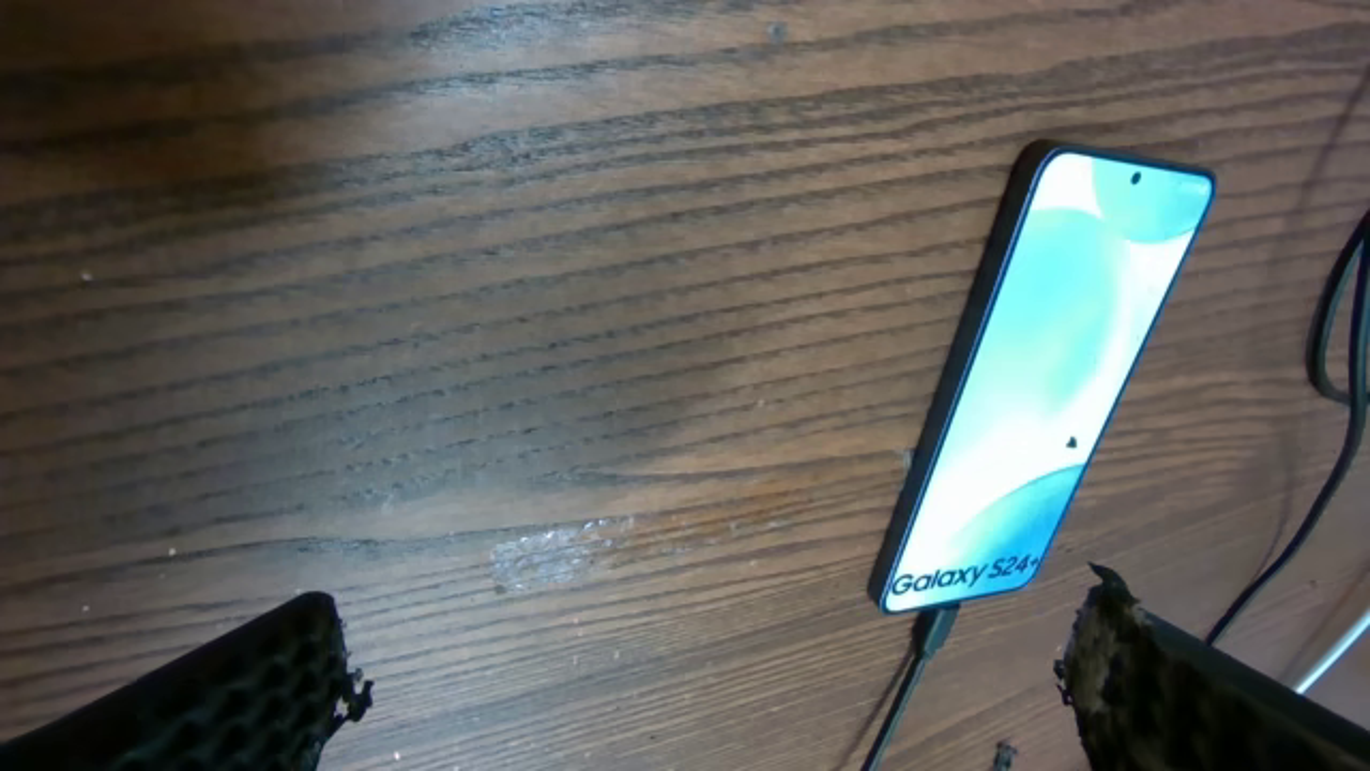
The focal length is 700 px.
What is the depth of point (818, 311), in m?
0.18
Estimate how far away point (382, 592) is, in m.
0.16
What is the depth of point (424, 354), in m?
0.14
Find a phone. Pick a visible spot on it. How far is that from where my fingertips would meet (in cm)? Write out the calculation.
Where the fingertips would meet: at (679, 634), depth ≈ 9.5 cm
Phone: at (1101, 210), depth ≈ 19.0 cm
Ahead = object depth − fingertip depth = 19.0 − 9.5 = 9.5 cm
Right of the fingertips ≈ 11.5 cm
Down from the fingertips ≈ -8.2 cm
Total distance = √(ahead² + right² + down²) = √(9.5² + 11.5² + (-8.2)²) = 17.0 cm
